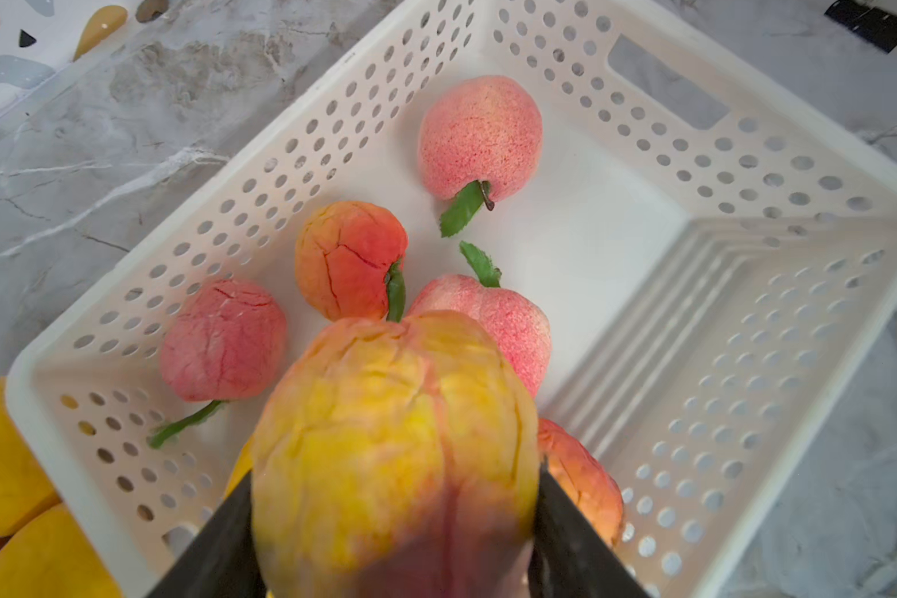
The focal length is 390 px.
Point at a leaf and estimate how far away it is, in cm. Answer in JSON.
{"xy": [478, 259], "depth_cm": 19.2}
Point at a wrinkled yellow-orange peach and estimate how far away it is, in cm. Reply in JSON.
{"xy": [352, 240], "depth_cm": 20.1}
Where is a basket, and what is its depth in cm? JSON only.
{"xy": [715, 243], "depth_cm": 25.0}
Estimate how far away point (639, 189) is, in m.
0.261
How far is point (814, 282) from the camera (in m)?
0.201
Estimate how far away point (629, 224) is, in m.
0.255
